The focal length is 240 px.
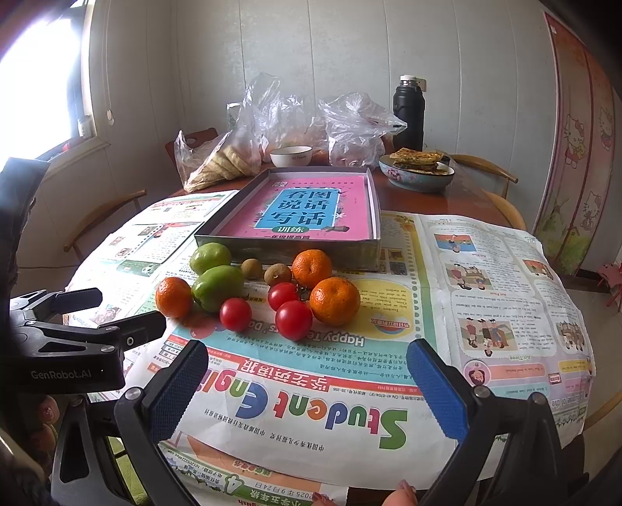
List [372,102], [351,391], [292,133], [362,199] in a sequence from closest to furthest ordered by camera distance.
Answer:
1. [351,391]
2. [362,199]
3. [372,102]
4. [292,133]

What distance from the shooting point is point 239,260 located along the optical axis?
11.18 inches

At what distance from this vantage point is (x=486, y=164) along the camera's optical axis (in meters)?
0.925

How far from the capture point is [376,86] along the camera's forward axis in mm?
908

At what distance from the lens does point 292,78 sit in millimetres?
963

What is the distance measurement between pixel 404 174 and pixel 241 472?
20.27 inches

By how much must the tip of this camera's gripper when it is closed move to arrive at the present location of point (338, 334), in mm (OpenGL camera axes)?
(25, -17, -69)

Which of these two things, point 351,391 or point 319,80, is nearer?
point 351,391

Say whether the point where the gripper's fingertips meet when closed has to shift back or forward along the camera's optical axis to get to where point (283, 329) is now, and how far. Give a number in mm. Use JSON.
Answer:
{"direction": "forward", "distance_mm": 57}

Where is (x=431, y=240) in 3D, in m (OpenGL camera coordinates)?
(0.175, 0.045, -0.306)

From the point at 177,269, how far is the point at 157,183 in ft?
3.890

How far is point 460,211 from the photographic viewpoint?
0.385 m

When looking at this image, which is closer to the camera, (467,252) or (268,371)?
(268,371)

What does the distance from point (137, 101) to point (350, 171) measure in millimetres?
1267

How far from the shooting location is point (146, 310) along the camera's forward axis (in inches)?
9.20

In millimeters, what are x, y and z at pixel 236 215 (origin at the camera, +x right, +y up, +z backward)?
(-119, 95, -377)

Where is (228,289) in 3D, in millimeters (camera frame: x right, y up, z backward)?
(-76, -16, -216)

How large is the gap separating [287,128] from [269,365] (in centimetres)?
63.1

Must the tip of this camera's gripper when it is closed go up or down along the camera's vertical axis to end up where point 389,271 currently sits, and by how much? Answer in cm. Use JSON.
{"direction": "up", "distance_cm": 3.7}

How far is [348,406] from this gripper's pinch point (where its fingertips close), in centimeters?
6.4

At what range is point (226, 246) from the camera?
0.272 metres

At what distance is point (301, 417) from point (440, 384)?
10.4 cm

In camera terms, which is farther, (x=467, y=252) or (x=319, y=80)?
(x=319, y=80)

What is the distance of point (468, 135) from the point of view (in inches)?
36.63

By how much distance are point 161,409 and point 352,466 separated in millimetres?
117

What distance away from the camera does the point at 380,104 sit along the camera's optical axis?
3.177 ft

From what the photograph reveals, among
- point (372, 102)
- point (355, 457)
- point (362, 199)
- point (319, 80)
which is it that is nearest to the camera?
point (355, 457)
